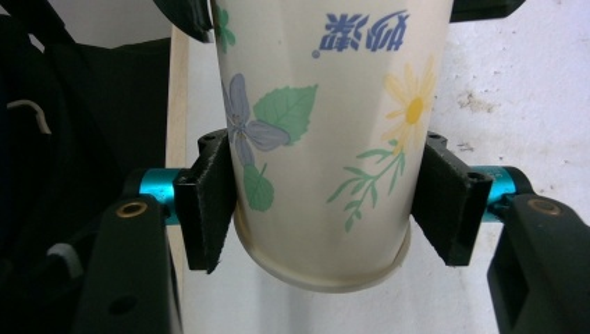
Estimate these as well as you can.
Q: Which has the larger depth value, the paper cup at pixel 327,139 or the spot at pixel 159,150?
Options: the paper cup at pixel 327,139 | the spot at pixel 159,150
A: the spot at pixel 159,150
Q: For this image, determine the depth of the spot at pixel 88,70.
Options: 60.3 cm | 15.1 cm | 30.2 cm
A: 30.2 cm
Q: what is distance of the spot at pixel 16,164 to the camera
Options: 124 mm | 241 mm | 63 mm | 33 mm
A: 241 mm
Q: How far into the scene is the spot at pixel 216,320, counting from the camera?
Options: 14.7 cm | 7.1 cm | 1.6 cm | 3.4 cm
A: 14.7 cm
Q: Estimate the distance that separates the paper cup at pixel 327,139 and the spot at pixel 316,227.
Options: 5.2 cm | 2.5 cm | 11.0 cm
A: 2.5 cm
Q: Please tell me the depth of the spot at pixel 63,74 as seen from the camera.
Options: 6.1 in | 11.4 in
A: 11.4 in
